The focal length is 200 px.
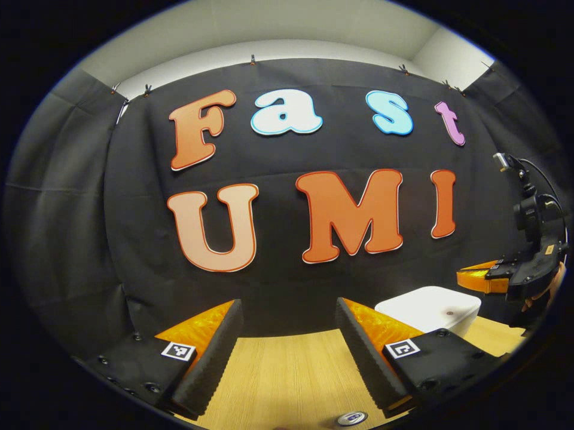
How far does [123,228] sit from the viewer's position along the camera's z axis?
1.575ft

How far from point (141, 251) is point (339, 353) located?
72.1 cm

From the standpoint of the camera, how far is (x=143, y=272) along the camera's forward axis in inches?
19.36

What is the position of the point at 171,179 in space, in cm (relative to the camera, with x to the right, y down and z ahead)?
(-37.8, -13.5, 53.9)

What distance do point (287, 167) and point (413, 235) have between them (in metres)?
0.468

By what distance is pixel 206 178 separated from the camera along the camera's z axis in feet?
1.748

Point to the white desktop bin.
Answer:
(427, 309)

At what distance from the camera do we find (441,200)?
1.674 feet

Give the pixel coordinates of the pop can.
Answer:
[353,418]

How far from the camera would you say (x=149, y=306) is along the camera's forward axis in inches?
18.70

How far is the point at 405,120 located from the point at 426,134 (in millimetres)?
107

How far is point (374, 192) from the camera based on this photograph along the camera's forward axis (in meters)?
0.519

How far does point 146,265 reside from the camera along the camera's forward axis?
0.501 meters

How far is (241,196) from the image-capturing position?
0.519 metres

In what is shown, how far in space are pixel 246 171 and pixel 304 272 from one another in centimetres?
37.0

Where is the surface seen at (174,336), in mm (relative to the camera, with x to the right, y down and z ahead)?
(-62, 75, 70)
